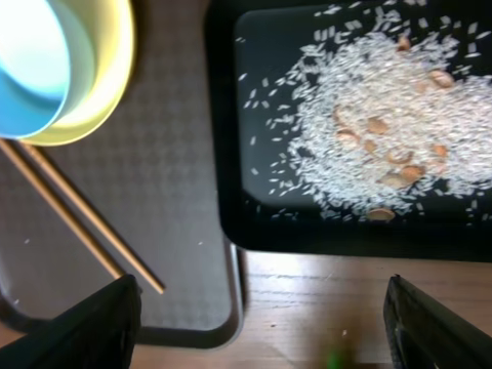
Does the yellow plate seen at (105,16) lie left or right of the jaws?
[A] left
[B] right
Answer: A
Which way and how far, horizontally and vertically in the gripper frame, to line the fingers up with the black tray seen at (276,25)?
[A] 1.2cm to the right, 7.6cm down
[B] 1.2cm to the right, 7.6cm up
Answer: B
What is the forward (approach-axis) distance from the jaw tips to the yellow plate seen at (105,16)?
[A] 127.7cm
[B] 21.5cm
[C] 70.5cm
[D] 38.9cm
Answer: B
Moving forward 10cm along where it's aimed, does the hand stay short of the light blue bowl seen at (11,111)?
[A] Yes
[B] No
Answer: A
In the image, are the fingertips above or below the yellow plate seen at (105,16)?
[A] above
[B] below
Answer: B
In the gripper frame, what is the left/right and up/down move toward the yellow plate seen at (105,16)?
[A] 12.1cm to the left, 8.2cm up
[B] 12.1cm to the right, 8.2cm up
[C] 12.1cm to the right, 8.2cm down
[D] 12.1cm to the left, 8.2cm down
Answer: A
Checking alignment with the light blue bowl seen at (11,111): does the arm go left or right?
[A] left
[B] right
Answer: A
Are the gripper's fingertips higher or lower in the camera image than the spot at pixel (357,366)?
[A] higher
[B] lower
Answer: A
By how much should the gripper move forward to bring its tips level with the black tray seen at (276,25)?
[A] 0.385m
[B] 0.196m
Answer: B
